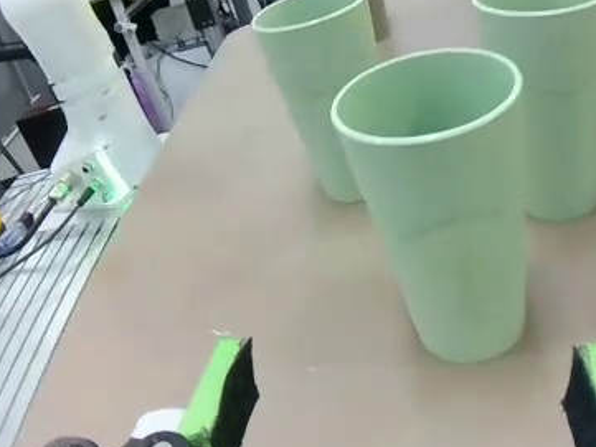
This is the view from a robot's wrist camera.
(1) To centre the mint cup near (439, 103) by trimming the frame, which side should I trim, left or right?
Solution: Left
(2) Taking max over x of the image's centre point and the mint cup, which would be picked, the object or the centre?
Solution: The object
